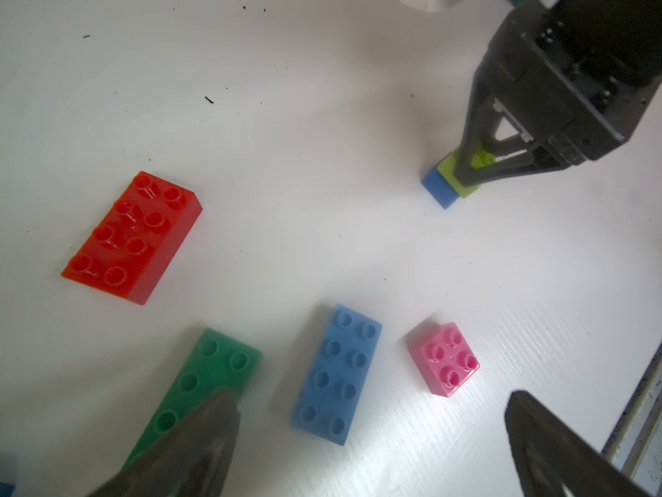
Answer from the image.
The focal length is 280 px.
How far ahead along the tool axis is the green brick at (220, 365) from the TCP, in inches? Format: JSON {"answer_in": 1.4}
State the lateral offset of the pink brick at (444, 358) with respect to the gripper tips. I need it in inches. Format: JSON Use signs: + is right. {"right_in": 1.8}
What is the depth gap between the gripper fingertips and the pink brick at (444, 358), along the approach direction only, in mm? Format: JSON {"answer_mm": 63}
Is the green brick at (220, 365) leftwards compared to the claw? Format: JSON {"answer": true}
